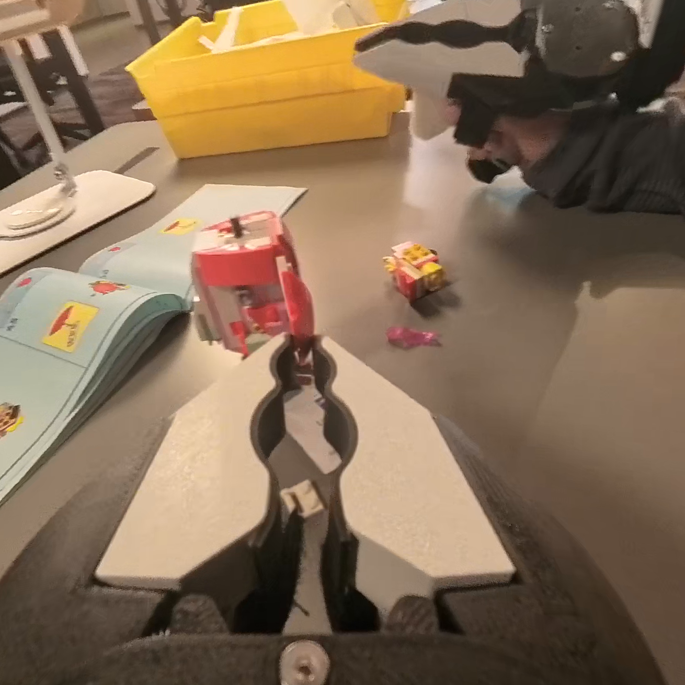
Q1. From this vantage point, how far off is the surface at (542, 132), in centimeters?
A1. 30.8

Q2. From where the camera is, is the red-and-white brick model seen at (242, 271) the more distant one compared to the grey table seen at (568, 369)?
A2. No.

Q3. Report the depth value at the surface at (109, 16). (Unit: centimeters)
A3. 511.4

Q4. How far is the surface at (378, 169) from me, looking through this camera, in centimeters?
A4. 43.6

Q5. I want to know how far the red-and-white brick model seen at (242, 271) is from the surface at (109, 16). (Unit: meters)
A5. 6.766

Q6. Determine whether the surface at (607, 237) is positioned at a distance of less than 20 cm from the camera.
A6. No.

